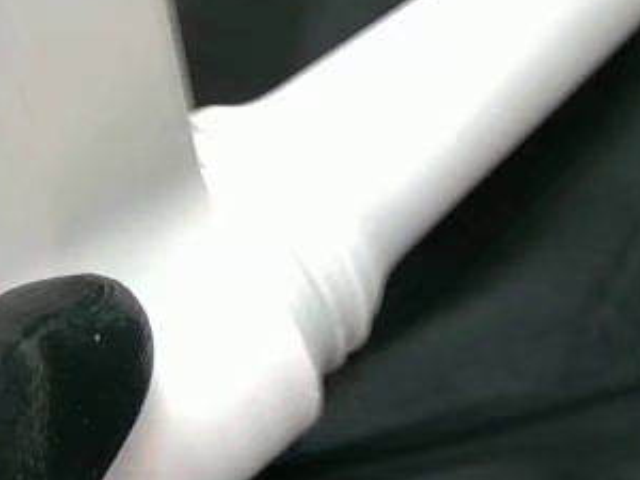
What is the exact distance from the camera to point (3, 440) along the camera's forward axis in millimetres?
67

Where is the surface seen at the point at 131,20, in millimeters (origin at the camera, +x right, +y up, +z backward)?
(-20, 24, -94)

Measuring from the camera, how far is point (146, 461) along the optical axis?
10.5cm

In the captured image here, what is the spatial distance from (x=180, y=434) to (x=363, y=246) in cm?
4.3

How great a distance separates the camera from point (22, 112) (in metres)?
0.089

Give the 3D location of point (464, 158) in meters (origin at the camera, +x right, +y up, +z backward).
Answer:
(0.026, 0.015, -0.158)

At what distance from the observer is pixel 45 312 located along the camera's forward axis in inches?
3.17

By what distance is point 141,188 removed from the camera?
0.350 feet

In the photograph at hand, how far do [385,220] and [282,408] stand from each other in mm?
36

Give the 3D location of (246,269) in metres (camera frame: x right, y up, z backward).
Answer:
(-0.010, -0.004, -0.119)

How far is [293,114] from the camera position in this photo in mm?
139

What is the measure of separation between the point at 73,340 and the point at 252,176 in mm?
52

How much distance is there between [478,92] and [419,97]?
15 millimetres

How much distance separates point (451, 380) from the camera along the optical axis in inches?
5.98

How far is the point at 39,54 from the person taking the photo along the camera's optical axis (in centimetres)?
8.7

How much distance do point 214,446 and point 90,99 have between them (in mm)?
47

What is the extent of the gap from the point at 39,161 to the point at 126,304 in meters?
0.018

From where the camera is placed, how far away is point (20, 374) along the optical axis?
7.1 cm
